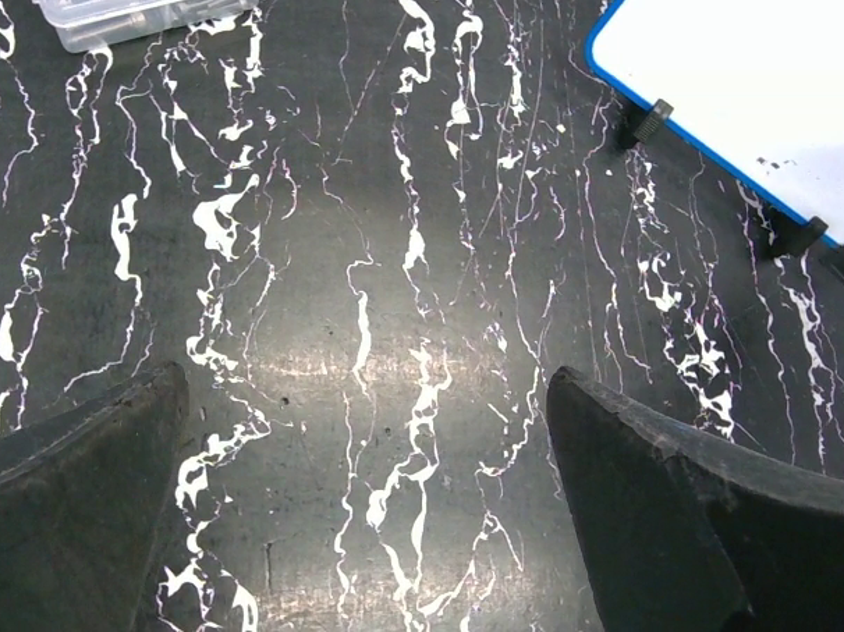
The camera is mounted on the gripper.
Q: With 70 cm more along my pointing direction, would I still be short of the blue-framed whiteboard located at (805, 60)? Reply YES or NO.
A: NO.
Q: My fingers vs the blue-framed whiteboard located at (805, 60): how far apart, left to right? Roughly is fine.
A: 0.29 m to the right.
